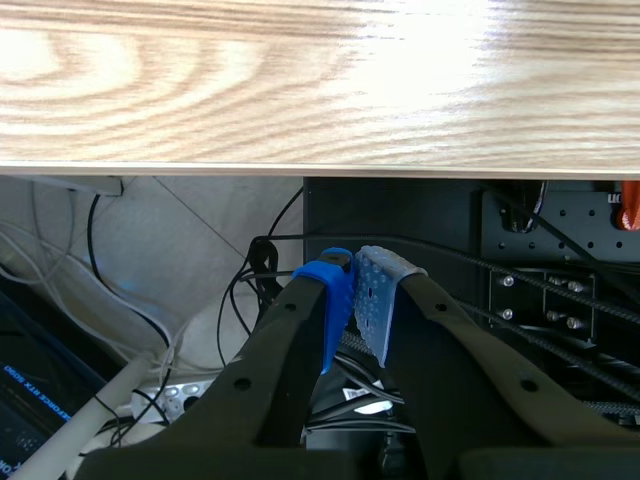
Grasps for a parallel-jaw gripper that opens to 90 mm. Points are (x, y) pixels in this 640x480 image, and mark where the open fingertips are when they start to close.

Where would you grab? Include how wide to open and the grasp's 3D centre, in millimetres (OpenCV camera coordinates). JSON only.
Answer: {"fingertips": [[337, 222], [338, 252]], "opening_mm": 27, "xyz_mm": [13, -10, 346]}

